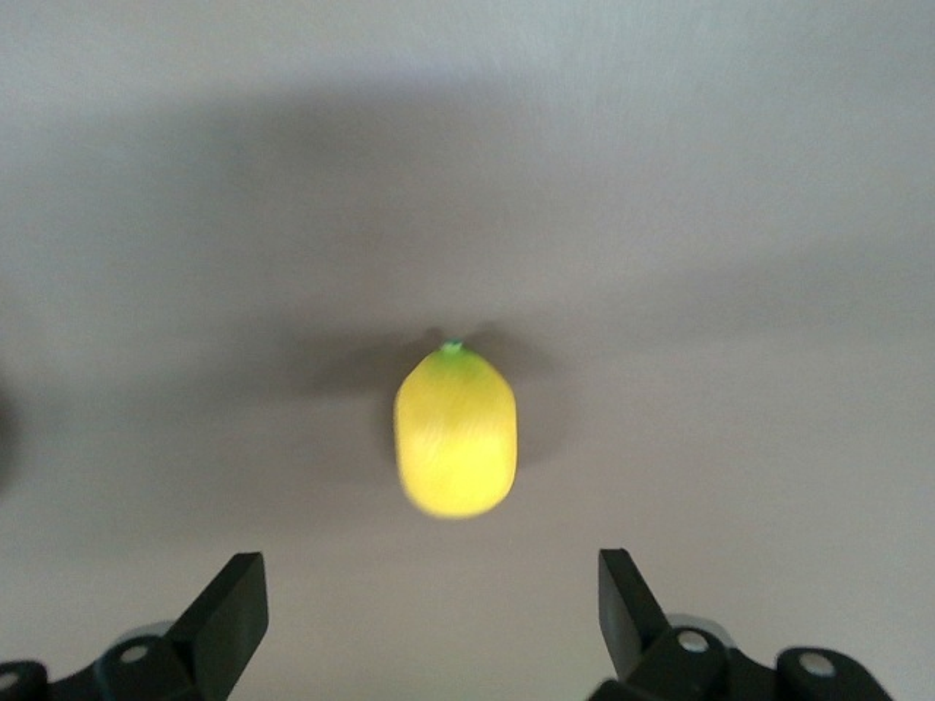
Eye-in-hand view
| the lemon at [455, 430] sideways distance from gripper (centimeters) | right: 0.4 |
